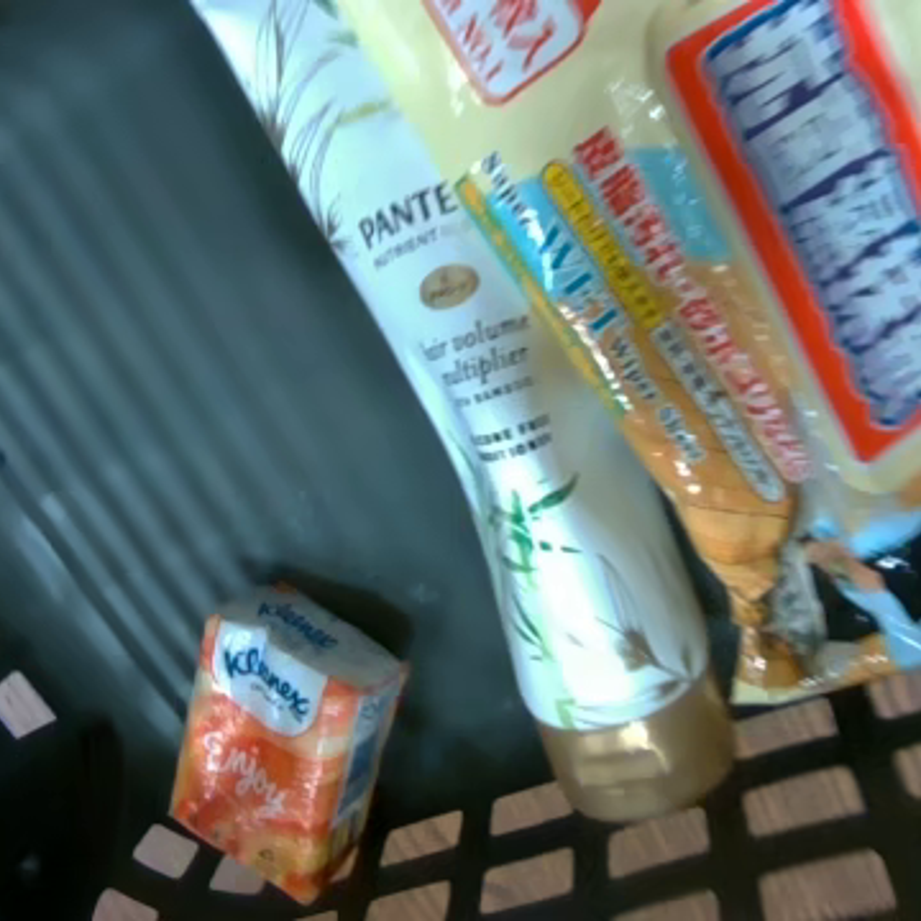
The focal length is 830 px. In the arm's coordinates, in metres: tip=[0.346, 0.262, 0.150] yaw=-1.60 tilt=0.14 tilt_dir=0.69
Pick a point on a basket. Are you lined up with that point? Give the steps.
Basket: at (78, 425)
Spot straight below the gripper: (577, 487)
Error right in the picture ≈ -0.140 m
Error up in the picture ≈ -0.007 m, after correcting for the viewing angle (in raw pixels, the point is above the landing spot)
Picture right, in the arm's axes = (cos(yaw), sin(yaw)) = (cos(-1.60), sin(-1.60)) = (-0.029, -1.000)
Picture up, in the arm's axes = (-sin(yaw), cos(yaw)) = (1.000, -0.029)
Move = error right · picture right + error up · picture up = -0.140 · (-0.029, -1.000) + (-0.007) · (1.000, -0.029) = (-0.003, 0.140) m
Target = tip + move = (0.346, 0.262) + (-0.003, 0.140) = (0.343, 0.402) m
Length of the move = √((-0.003)² + 0.140²) = 0.140 m
Lined up (within 0.02 m)? 0.140 ≥ 0.02, so no
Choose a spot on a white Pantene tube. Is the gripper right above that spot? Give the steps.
White Pantene tube: at (597, 599)
Spot straight below the gripper: (577, 487)
Error right in the picture ≈ 0.006 m
Error up in the picture ≈ -0.024 m
Picture right, in the arm's axes = (cos(yaw), sin(yaw)) = (cos(-1.60), sin(-1.60)) = (-0.029, -1.000)
Picture up, in the arm's axes = (-sin(yaw), cos(yaw)) = (1.000, -0.029)
Move = error right · picture right + error up · picture up = 0.006 · (-0.029, -1.000) + (-0.024) · (1.000, -0.029) = (-0.024, -0.005) m
Target = tip + move = (0.346, 0.262) + (-0.024, -0.005) = (0.322, 0.257) m
Length of the move = √((-0.024)² + (-0.005)²) = 0.025 m
Lined up (within 0.02 m)? 0.025 ≥ 0.02, so no
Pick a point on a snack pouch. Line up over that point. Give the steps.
Snack pouch: at (295, 694)
Spot straight below the gripper: (577, 487)
Error right in the picture ≈ -0.071 m
Error up in the picture ≈ -0.066 m
Picture right, in the arm's axes = (cos(yaw), sin(yaw)) = (cos(-1.60), sin(-1.60)) = (-0.029, -1.000)
Picture up, in the arm's axes = (-sin(yaw), cos(yaw)) = (1.000, -0.029)
Move = error right · picture right + error up · picture up = -0.071 · (-0.029, -1.000) + (-0.066) · (1.000, -0.029) = (-0.064, 0.073) m
Target = tip + move = (0.346, 0.262) + (-0.064, 0.073) = (0.282, 0.335) m
Length of the move = √((-0.064)² + 0.073²) = 0.097 m
Lined up already (within 0.02 m)? 0.097 ≥ 0.02, so no
